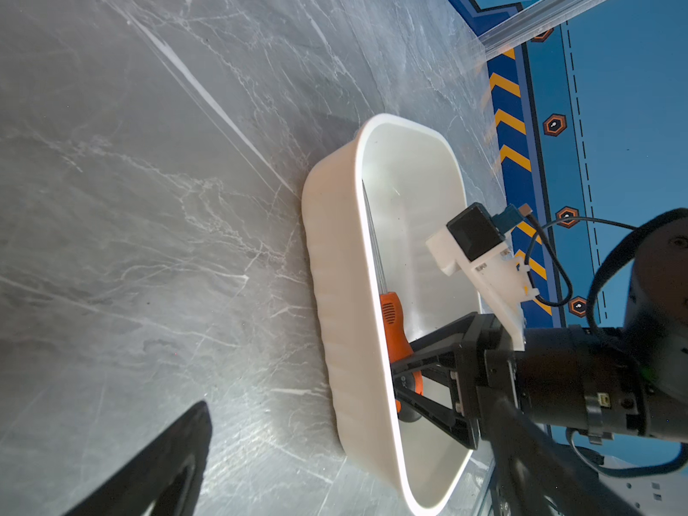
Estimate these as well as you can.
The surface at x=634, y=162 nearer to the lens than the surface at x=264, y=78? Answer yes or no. No.
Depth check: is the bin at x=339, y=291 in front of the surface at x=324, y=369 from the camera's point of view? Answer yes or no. Yes.
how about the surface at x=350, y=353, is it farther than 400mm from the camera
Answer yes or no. No.
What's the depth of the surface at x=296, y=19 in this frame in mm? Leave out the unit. 221
